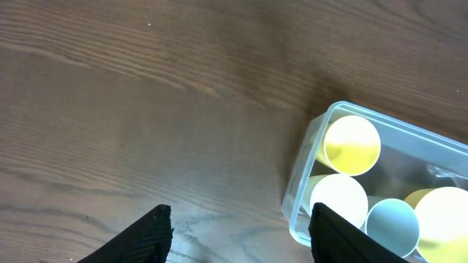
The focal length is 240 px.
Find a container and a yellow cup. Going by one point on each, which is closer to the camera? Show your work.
Container: at (423, 159), depth: about 39.7 cm
Yellow cup: at (348, 153), depth: about 33.2 cm
Comparison: 33.2 < 39.7
Closer to the camera: yellow cup
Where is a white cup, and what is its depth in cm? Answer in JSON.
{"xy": [390, 226], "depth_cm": 33.4}
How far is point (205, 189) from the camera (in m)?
0.380
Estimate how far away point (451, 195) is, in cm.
33.4
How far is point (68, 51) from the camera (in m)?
0.385
